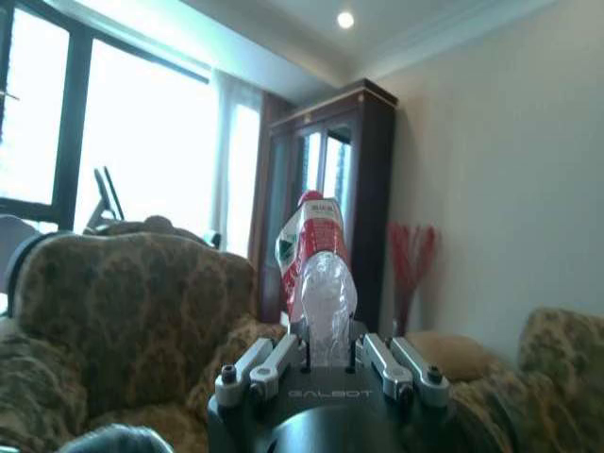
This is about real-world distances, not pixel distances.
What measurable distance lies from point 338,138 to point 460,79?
1.02m

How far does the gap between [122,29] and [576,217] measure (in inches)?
156.51

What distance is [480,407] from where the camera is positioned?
1.22m

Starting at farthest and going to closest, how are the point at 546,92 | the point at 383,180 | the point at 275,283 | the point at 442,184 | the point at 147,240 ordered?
1. the point at 275,283
2. the point at 383,180
3. the point at 442,184
4. the point at 546,92
5. the point at 147,240

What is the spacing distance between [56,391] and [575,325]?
2095mm

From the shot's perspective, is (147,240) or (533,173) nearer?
(147,240)

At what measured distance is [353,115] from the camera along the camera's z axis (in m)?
2.63

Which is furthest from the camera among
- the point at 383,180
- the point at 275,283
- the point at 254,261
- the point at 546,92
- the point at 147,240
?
the point at 254,261

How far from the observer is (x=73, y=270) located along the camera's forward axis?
49.24 inches

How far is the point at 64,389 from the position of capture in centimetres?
99.7

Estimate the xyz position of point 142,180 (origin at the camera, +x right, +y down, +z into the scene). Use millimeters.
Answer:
(-1795, -405, 3365)

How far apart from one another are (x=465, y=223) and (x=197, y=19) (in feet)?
8.40

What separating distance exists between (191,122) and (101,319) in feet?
8.81

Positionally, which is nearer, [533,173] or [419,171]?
[533,173]

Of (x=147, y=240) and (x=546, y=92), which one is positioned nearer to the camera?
(x=147, y=240)

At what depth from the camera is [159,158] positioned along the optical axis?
3.45 m

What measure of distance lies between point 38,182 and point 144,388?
254.1 centimetres

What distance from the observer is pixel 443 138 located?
2.42 metres

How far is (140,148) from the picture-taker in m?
3.34

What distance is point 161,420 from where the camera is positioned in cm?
124.0

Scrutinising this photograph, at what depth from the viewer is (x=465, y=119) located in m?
2.29

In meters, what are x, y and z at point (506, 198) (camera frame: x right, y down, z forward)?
(1.318, -0.153, 2.015)

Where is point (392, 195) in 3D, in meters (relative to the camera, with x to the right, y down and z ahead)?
(0.776, -0.231, 2.773)
